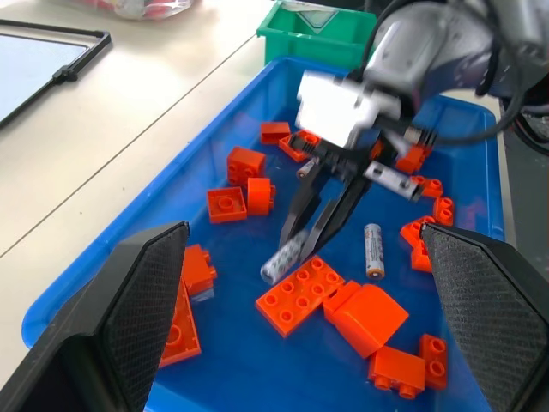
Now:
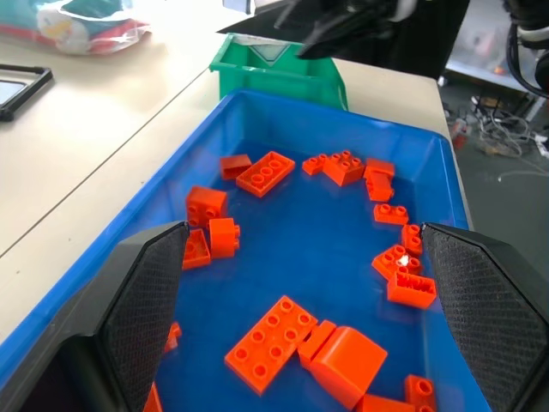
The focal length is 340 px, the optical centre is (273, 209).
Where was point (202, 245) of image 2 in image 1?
[240, 202]
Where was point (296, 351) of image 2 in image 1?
[321, 304]
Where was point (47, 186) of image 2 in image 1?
[105, 142]
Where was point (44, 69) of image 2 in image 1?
[103, 33]
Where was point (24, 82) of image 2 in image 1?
[86, 45]
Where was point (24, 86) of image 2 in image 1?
[86, 49]
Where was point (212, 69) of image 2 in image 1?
[259, 35]
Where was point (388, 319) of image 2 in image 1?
[411, 284]
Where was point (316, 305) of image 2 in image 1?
[344, 265]
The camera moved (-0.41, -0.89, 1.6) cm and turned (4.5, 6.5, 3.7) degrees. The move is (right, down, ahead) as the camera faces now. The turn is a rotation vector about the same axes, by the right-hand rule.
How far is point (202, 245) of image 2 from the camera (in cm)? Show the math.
Same point in image 1: (240, 202)
Lens distortion: small
Without the rotation = (240, 202) rotated by (-4.5, -6.5, -3.7) degrees = (201, 232)
Parallax in y = 232 - 245 = -13 px
Pixels from centre = 232 - 209 = 23 px
Depth = (focal length · move down - pixels from centre · move ahead) / parallax = (340 · (-0.89) - 23 · 1.6) / (-13) = (-302.6 - 36.8) / (-13) = -339.4 / (-13) = 26.1 cm
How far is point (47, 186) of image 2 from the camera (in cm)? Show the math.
Same point in image 1: (105, 142)
Lens distortion: small
Without the rotation = (105, 142) rotated by (-4.5, -6.5, -3.7) degrees = (53, 179)
Parallax in y = 179 - 186 = -7 px, too small to triangulate
Estimated depth ≈ 31.3 cm
